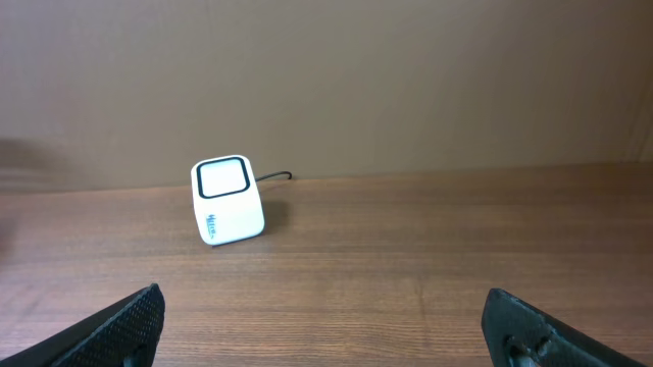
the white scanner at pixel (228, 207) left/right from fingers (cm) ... left by 13.1
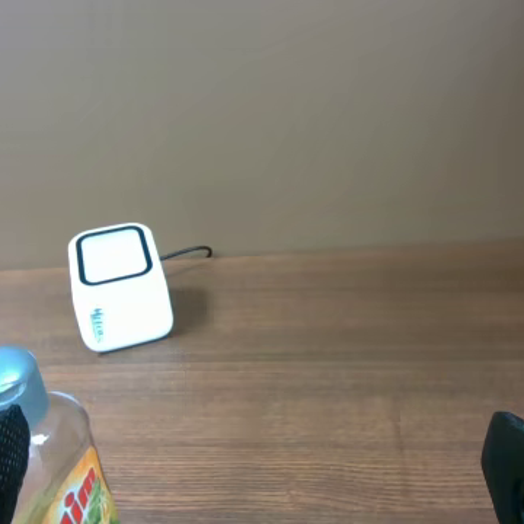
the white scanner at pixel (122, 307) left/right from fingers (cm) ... left by 12.9
